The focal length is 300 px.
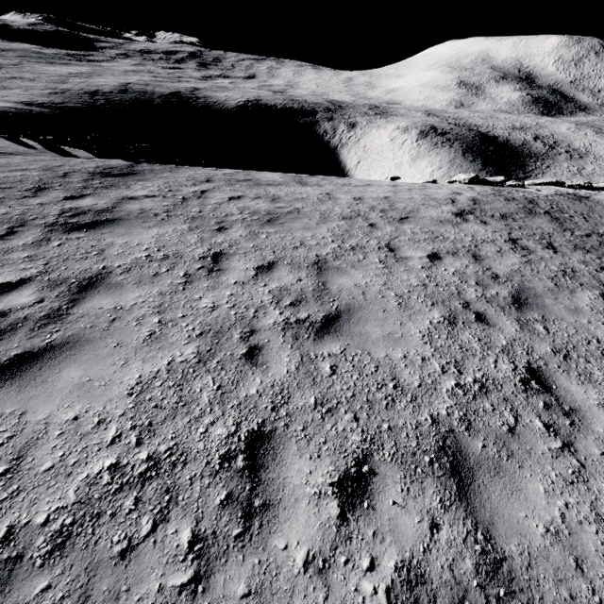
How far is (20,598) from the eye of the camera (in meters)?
2.12

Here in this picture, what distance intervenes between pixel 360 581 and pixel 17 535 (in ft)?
8.99

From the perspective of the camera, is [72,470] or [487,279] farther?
[487,279]

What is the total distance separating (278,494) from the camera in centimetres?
281

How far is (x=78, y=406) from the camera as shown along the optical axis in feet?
10.8

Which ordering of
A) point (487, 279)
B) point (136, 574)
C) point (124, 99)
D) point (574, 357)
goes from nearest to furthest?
point (136, 574)
point (574, 357)
point (487, 279)
point (124, 99)

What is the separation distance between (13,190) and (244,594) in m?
10.3

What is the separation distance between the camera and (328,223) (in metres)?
8.28

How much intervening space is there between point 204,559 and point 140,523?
0.63m

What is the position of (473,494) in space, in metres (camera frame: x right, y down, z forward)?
(1.70, 1.91, 3.00)

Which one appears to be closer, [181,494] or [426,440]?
[181,494]

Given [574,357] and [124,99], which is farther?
[124,99]

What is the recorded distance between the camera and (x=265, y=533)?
2566mm

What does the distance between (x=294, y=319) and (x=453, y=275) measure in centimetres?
396

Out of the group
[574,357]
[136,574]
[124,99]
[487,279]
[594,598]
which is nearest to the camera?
[136,574]

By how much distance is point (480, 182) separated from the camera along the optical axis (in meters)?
17.2

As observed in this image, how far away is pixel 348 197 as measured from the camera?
33.8 ft

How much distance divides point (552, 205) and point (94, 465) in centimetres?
1655

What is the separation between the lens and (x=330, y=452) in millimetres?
3186

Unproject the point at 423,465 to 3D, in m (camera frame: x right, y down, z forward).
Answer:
(1.28, 1.72, 3.18)

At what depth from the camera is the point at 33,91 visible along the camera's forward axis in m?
66.6

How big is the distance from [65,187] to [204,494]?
9.31 m

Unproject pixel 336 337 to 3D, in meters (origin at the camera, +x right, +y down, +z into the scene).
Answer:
(0.53, 0.54, 4.62)
